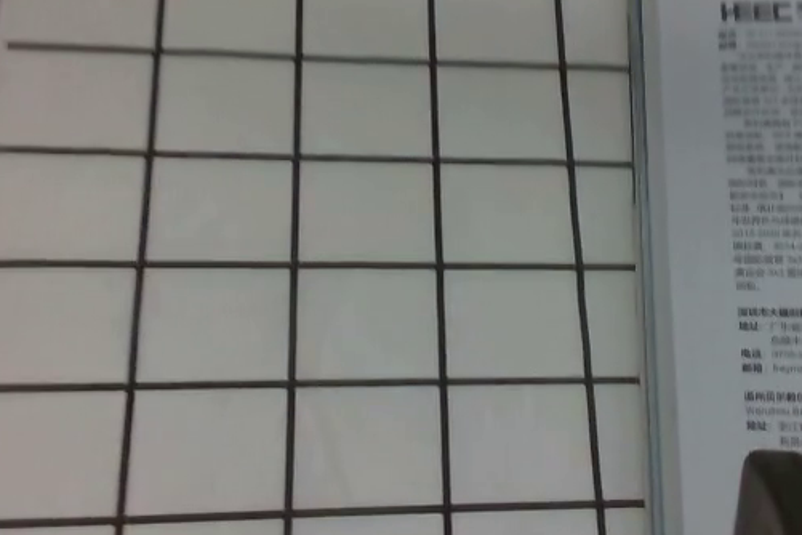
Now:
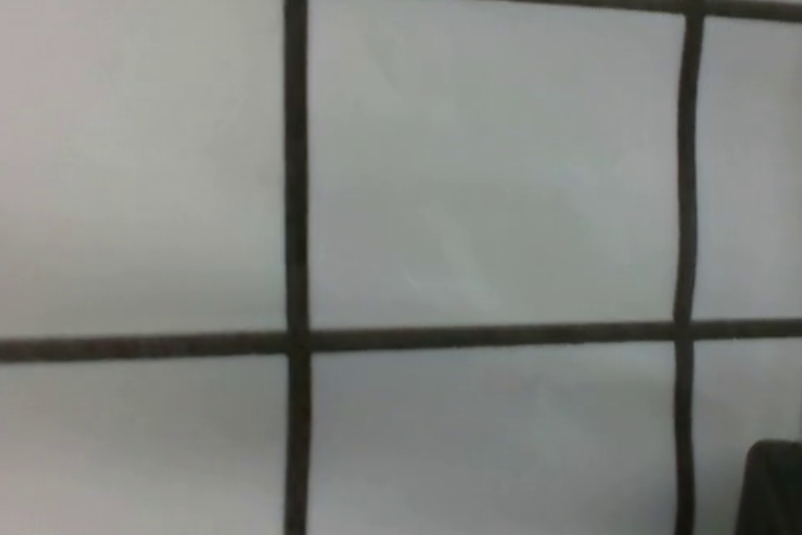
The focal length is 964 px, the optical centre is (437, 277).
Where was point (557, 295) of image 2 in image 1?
[555, 410]
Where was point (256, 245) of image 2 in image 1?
[426, 391]
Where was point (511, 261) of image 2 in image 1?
[533, 396]
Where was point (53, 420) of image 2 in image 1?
[352, 458]
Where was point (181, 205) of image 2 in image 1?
[398, 376]
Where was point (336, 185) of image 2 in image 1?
[457, 366]
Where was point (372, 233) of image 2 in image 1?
[472, 385]
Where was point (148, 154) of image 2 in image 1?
[385, 357]
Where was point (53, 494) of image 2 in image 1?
[353, 487]
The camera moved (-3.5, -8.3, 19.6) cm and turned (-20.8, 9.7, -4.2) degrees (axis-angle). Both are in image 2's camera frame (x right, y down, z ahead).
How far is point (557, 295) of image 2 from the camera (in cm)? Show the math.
Same point in image 1: (555, 410)
Lens distortion: small
Corrected for the turn = (555, 410) rotated by (20.8, -9.7, 4.2) degrees = (393, 57)
Disparity in y = 57 - 295 = -238 px
Pixels from centre = 57 - 277 = -220 px
Depth = (focal length * move down - pixels from centre * move ahead) / disparity = (964 * (-8.3) - (-220) * 19.6) / (-238) = (-8001.2 - (-4312)) / (-238) = -3689.2 / (-238) = 15.5 cm
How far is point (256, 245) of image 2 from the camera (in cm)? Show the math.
Same point in image 1: (426, 391)
Lens distortion: small
Corrected for the turn = (426, 391) rotated by (20.8, -9.7, 4.2) degrees = (261, 27)
Disparity in y = 27 - 245 = -218 px
Pixels from centre = 27 - 277 = -250 px
Depth = (focal length * move down - pixels from centre * move ahead) / disparity = (964 * (-8.3) - (-250) * 19.6) / (-218) = (-8001.2 - (-4900)) / (-218) = -3101.2 / (-218) = 14.2 cm
